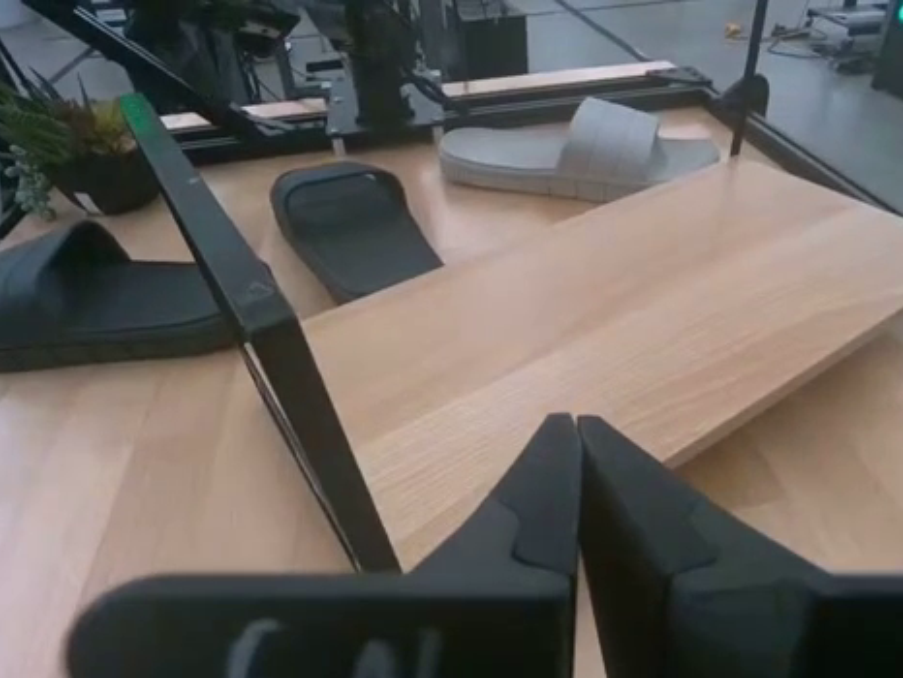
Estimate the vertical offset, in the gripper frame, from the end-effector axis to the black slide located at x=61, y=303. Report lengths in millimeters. Down 57mm
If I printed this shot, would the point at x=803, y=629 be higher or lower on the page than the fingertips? Lower
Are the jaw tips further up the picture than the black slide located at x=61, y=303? No
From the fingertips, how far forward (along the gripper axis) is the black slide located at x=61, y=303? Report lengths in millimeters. 281mm
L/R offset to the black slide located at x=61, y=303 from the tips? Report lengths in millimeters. Left 298mm
